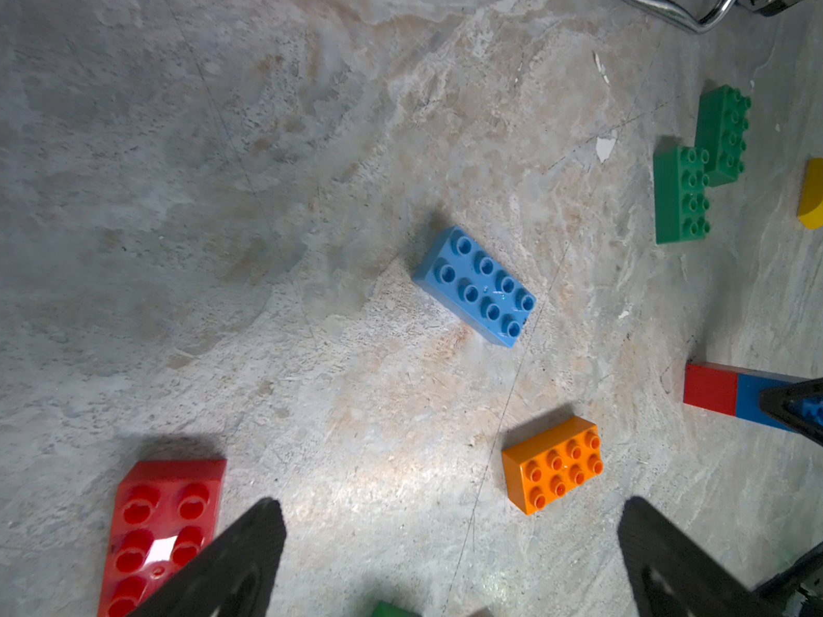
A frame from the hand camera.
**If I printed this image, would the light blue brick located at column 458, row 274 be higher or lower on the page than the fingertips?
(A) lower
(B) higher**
B

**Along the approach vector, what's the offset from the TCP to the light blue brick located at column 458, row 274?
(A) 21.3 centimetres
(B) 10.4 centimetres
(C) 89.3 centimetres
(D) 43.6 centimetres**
B

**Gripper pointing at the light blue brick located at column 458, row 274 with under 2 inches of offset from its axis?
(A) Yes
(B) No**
A

